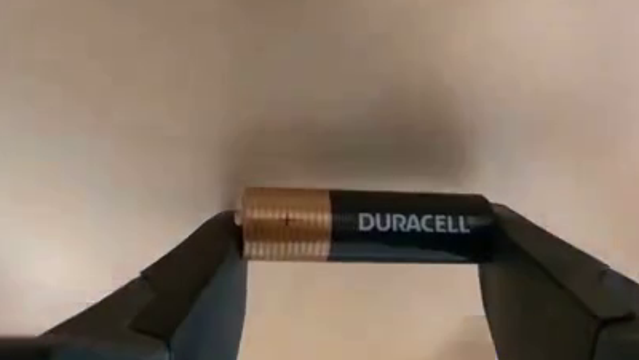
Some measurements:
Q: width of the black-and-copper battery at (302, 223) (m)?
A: It measures about 0.012 meters.
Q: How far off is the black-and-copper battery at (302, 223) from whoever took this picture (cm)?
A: The camera is 8.9 centimeters from the black-and-copper battery at (302, 223).
